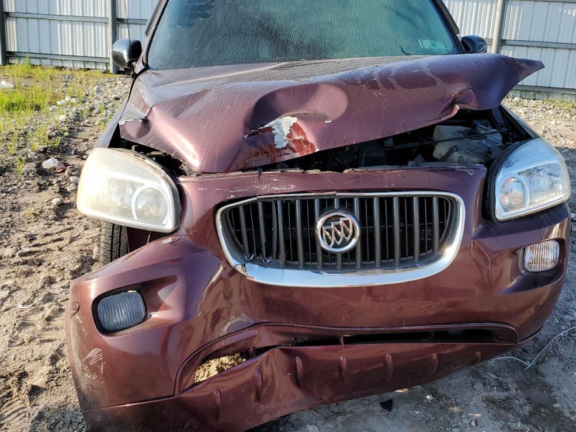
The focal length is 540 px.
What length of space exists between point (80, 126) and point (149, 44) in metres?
4.44

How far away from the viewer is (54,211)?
431cm

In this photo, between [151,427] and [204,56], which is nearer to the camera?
[151,427]

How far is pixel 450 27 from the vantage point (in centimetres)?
307

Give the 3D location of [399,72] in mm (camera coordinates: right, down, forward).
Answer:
(414, -532, 1966)

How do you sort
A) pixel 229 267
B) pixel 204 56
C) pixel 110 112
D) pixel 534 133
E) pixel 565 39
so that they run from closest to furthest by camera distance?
pixel 229 267, pixel 534 133, pixel 204 56, pixel 110 112, pixel 565 39

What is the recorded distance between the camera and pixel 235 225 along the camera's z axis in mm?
1667

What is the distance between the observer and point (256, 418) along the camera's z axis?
5.46 ft

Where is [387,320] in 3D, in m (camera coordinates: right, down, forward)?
(0.31, 0.32, 1.68)

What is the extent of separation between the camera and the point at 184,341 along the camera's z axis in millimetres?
1544

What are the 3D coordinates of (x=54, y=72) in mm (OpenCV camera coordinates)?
(-5250, -3246, 12139)

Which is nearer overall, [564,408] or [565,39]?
[564,408]

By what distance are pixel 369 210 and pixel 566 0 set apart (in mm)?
11622

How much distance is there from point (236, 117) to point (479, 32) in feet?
36.6

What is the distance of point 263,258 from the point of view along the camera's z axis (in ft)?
5.46

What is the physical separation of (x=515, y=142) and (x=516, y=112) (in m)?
8.37

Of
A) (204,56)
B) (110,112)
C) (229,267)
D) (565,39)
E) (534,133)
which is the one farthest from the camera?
(565,39)

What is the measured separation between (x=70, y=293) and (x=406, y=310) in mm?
1041

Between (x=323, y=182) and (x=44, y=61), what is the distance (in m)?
13.8

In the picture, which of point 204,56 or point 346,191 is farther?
point 204,56

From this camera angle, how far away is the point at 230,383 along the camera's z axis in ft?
5.19

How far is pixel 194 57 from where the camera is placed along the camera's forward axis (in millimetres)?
2732

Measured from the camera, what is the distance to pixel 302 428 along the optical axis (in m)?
2.08
